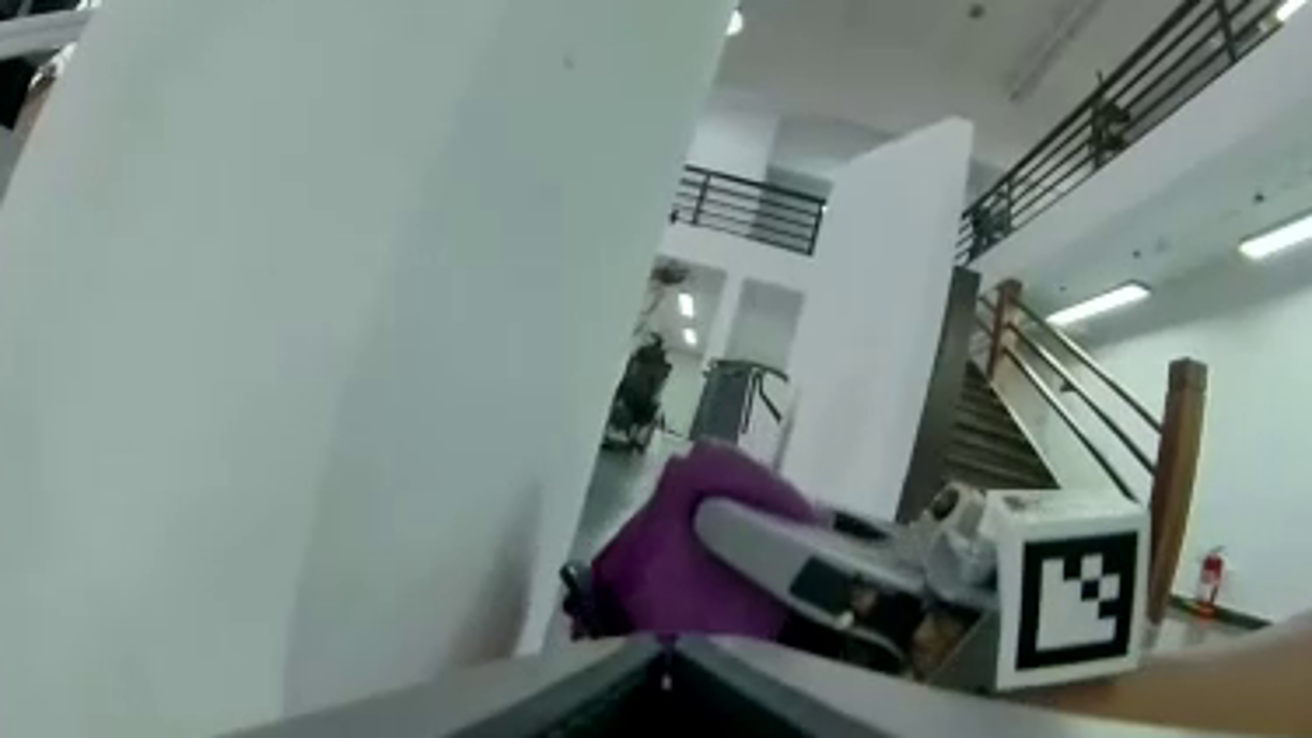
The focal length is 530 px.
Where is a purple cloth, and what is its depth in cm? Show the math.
Position in the image: (656, 568)
Opposite edges: (645, 505), (784, 610)
Span in the image = √((784 − 645)² + (610 − 505)²) = 174 px
True span ≈ 7.9 cm
Depth = focal length × true span / span in the image = 530 × 7.9 / 174 = 24.1 cm
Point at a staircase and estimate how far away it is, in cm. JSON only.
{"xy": [991, 456], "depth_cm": 263.6}
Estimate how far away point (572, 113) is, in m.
0.150
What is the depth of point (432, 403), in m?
0.122
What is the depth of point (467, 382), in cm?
13.7
